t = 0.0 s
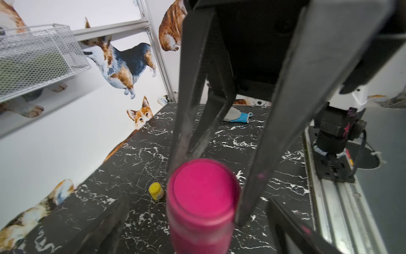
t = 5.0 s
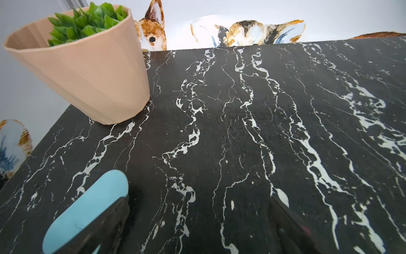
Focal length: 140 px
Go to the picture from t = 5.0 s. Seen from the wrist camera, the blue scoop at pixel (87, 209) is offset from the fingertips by 111 millimeters left.
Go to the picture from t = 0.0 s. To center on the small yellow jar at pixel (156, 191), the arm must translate left.
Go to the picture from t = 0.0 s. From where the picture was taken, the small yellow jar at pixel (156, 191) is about 393 millimeters away.
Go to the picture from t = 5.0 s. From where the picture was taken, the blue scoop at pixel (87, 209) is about 141 millimeters away.
